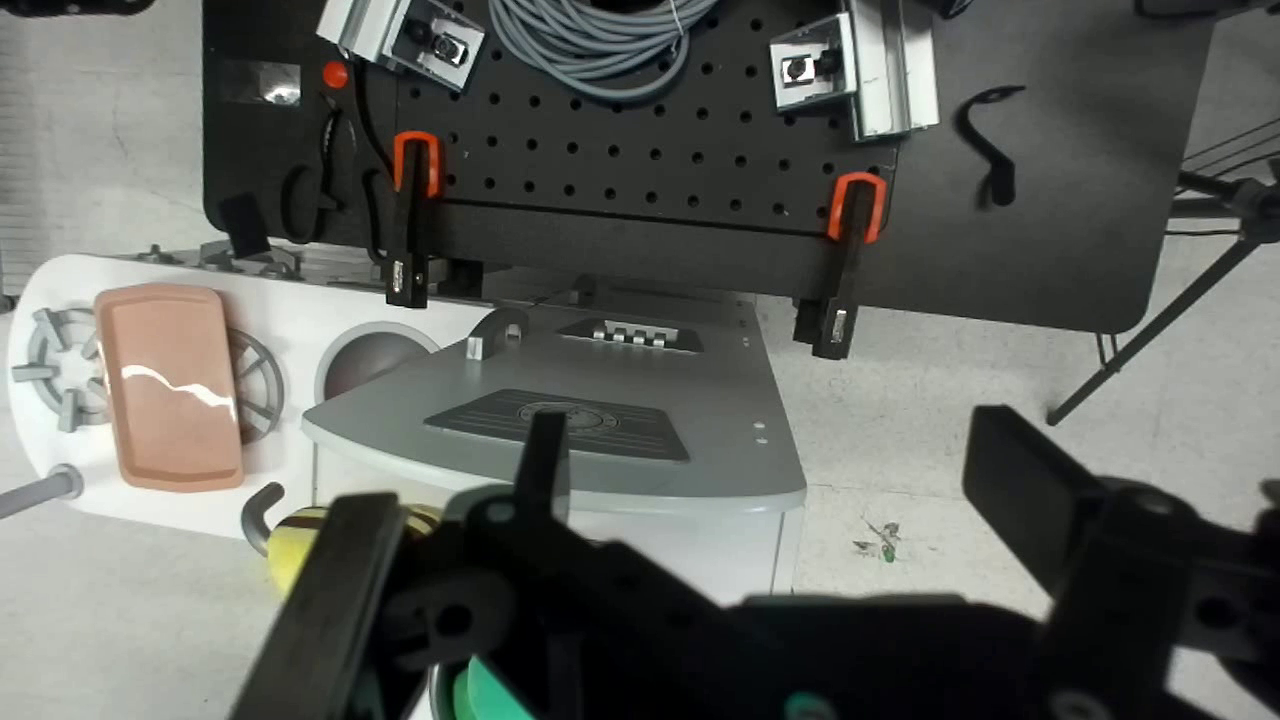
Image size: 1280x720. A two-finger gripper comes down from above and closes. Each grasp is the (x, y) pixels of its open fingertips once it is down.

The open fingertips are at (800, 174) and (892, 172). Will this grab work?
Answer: No

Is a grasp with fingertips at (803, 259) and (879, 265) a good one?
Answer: Yes

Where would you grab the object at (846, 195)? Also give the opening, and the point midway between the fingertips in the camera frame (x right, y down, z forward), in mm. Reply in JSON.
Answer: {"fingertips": [[810, 260], [872, 267]], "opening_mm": 37, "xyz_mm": [122, -58, 443]}

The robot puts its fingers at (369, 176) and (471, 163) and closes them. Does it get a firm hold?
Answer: Yes

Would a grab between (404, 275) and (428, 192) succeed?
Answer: No

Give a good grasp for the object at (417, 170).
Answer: [[375, 239], [457, 229]]

